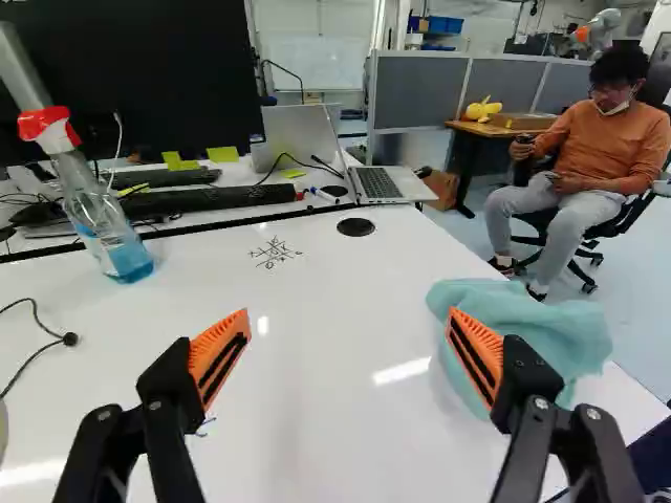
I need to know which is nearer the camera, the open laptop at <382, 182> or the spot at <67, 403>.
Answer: spot at <67, 403>
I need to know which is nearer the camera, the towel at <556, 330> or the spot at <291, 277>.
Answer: towel at <556, 330>
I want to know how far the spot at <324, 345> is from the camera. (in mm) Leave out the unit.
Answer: 324
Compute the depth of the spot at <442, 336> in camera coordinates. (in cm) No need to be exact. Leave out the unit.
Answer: 34
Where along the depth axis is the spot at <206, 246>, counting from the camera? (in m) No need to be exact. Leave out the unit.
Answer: 0.52
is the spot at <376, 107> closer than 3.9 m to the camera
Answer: yes
